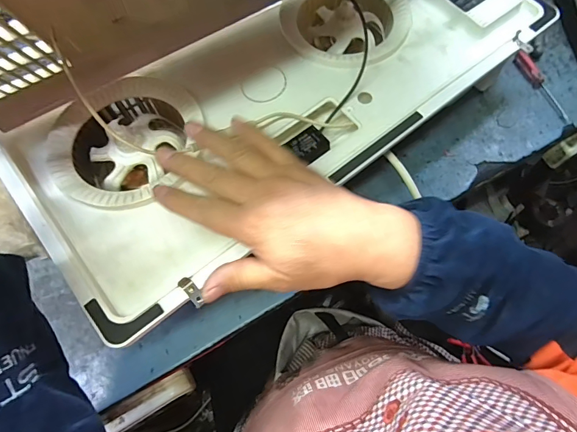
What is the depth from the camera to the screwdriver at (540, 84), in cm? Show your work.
Edges: (519, 50), (565, 127)
Physical span parallel to the image plane ≈ 12.3 cm
Span in pixels = √((565 − 519)² + (127 − 50)²) = 90 px
Focal length ≈ 390 px
Distance from the camera = focal length × physical span ÷ span in pixels = 390 × 12.3 ÷ 90 = 53.3 cm
